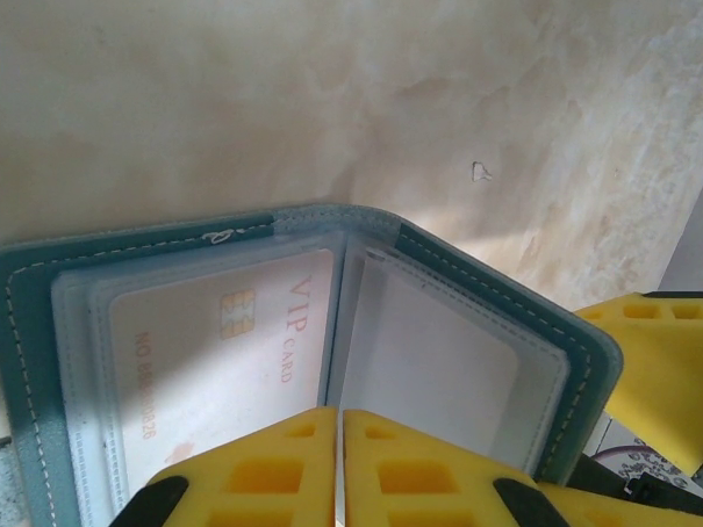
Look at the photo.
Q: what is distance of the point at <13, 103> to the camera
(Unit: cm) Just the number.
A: 6.9
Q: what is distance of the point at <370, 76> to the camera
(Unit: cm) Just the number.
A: 11.7
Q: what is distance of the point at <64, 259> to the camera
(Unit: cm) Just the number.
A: 7.9
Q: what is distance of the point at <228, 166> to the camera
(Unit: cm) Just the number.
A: 9.9
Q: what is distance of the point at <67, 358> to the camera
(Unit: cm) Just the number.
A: 8.1
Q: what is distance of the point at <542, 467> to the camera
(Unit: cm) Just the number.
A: 9.8
